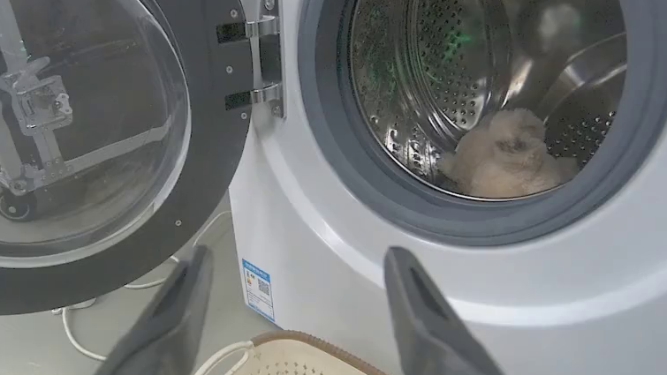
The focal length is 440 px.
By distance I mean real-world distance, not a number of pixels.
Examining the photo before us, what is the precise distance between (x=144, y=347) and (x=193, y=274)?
0.025 m

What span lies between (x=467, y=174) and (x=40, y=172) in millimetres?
525

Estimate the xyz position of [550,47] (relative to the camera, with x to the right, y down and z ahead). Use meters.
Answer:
(0.311, -0.196, 0.694)

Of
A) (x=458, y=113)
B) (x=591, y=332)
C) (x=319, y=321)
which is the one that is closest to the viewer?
(x=591, y=332)

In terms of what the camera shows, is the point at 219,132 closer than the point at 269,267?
Yes

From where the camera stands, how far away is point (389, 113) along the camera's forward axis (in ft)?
2.153

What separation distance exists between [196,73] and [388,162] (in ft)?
0.821

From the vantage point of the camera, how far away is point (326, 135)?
53.3cm

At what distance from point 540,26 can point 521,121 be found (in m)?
0.219

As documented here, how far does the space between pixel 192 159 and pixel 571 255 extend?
0.387 meters

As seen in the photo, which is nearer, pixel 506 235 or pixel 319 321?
pixel 506 235

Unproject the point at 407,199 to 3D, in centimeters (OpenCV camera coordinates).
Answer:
(8.8, 1.5, 52.1)

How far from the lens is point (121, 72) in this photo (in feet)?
1.362

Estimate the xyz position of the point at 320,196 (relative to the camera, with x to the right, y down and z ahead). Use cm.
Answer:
(-1.5, 1.1, 57.5)

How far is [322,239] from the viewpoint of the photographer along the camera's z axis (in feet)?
1.882

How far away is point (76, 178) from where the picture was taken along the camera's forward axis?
1.366ft

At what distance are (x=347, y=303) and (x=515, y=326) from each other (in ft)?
0.725

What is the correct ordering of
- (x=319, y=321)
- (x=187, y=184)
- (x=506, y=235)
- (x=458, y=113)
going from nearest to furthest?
(x=506, y=235) < (x=187, y=184) < (x=319, y=321) < (x=458, y=113)

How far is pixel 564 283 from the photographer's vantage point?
1.329ft

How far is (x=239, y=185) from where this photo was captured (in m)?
0.649

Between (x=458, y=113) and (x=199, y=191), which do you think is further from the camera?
(x=458, y=113)

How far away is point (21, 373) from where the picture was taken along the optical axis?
67.2 cm

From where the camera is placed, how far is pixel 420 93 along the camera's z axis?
0.761m
